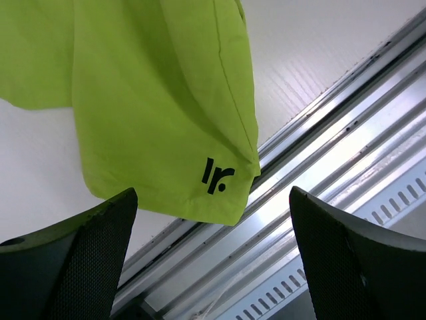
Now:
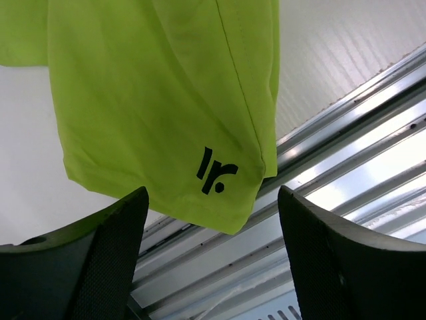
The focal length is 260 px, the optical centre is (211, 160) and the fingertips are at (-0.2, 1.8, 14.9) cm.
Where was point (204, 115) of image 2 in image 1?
[205, 134]
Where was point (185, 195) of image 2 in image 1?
[193, 198]
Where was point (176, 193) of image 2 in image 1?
[186, 197]
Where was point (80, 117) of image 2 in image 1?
[104, 145]
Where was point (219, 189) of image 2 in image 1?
[222, 189]
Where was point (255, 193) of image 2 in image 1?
[249, 189]
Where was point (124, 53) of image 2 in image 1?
[140, 93]
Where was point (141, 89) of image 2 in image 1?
[154, 119]
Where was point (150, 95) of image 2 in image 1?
[161, 123]
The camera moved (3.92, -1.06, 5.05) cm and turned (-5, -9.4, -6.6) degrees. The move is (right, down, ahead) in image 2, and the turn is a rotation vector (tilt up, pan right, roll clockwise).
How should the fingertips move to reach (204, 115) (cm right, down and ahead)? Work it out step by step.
In image 1: (205, 134)
Lens distortion: small
Without the rotation = (205, 134) rotated by (5, 9.4, 6.6) degrees = (252, 112)
Parallax in x = 252 − 204 = 48 px
Pixels from centre = 252 − 211 = 41 px
Depth = (focal length × move right − pixels from centre × move ahead) ÷ parallax = (260 × 3.92 − 41 × 5.05) ÷ 48 = (1019.2 − 207.05) ÷ 48 = 812.15 ÷ 48 = 16.9 cm
Right of the camera = (x − centre x) × depth ÷ focal length = (204 − 211) × 16.9 ÷ 260 = -0.5 cm
Down from the camera = (y − centre y) × depth ÷ focal length = (115 − 160) × 16.9 ÷ 260 = -2.9 cm
From the fingertips = (right, down, depth) − fingertips = (-0.5, -2.9, 16.9) − (-0.2, 1.8, 14.9) = (-0.3, -4.7, 2.0) cm
Between the fingers? no
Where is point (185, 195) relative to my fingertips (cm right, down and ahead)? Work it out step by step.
In image 1: (193, 198)
Lens distortion: small
Without the rotation = (193, 198) rotated by (5, 9.4, 6.6) degrees = (233, 175)
Parallax in x = 233 − 185 = 48 px
Pixels from centre = 233 − 211 = 22 px
Depth = (focal length × move right − pixels from centre × move ahead) ÷ parallax = (260 × 3.92 − 22 × 5.05) ÷ 48 = (1019.2 − 111.1) ÷ 48 = 908.1 ÷ 48 = 18.9 cm
Right of the camera = (x − centre x) × depth ÷ focal length = (185 − 211) × 18.9 ÷ 260 = -1.9 cm
Down from the camera = (y − centre y) × depth ÷ focal length = (195 − 160) × 18.9 ÷ 260 = 2.5 cm
From the fingertips = (right, down, depth) − fingertips = (-1.9, 2.5, 18.9) − (-0.2, 1.8, 14.9) = (-1.7, 0.7, 4.0) cm
Between the fingers? no
